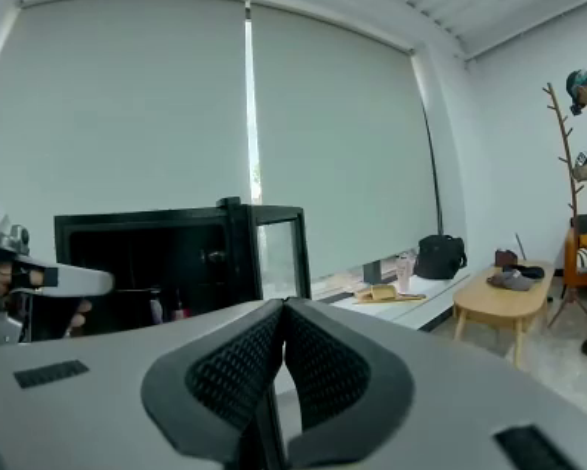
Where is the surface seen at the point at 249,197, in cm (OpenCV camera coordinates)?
(-24.1, -19.9, 117.8)

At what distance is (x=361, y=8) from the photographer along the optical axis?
1.186 m

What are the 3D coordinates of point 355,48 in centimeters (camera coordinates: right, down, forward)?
(53.9, -151.9, 140.1)

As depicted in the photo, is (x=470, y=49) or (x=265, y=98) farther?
(x=470, y=49)

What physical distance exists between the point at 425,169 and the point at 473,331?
4.581ft

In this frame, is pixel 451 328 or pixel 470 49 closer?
pixel 451 328

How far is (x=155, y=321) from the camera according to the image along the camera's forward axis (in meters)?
0.618

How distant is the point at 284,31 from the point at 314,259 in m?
1.563

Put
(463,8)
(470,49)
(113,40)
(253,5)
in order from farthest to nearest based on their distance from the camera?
(470,49), (463,8), (253,5), (113,40)

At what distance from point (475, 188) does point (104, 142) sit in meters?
2.907

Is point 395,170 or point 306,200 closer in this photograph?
point 306,200

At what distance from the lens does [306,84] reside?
1244 millimetres

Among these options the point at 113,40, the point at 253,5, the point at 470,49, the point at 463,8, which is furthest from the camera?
the point at 470,49

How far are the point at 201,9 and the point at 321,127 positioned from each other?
1.145 meters

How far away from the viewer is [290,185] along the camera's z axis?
1.251 metres

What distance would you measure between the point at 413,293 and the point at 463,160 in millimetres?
1335

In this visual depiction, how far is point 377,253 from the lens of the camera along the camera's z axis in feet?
5.156

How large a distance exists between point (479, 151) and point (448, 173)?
65.7cm

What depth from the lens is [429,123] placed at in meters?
1.802

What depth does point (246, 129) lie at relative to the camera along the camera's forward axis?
3.697 ft

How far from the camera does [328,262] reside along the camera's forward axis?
1.395 metres

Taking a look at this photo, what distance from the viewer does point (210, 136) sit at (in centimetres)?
105.5

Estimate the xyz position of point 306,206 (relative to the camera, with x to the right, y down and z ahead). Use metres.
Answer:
(0.079, -0.167, 1.303)
